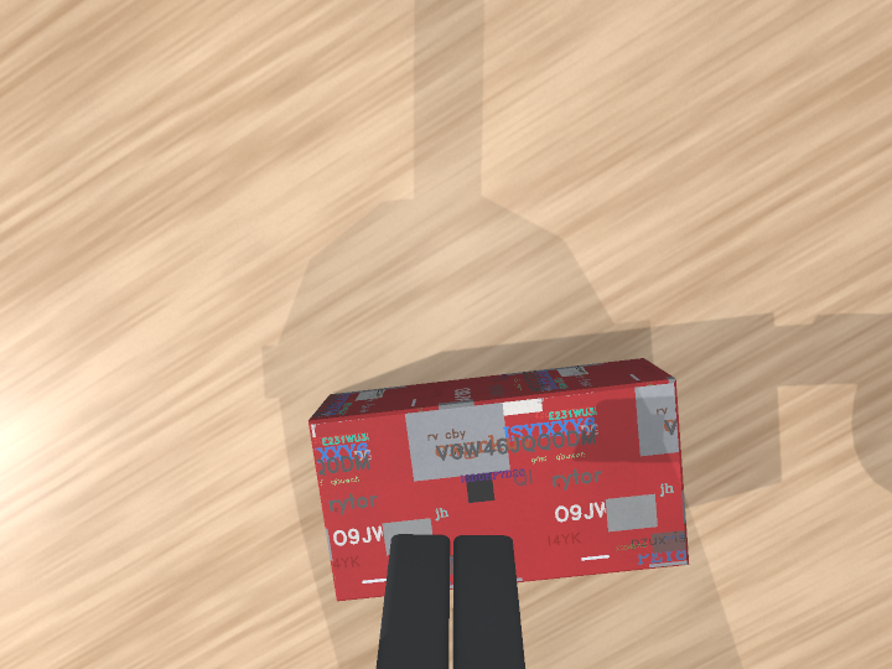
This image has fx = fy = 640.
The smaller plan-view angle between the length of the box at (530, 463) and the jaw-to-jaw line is 7°.
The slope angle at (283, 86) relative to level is 0°.
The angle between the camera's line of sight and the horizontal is 81°.
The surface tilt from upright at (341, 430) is 90°.
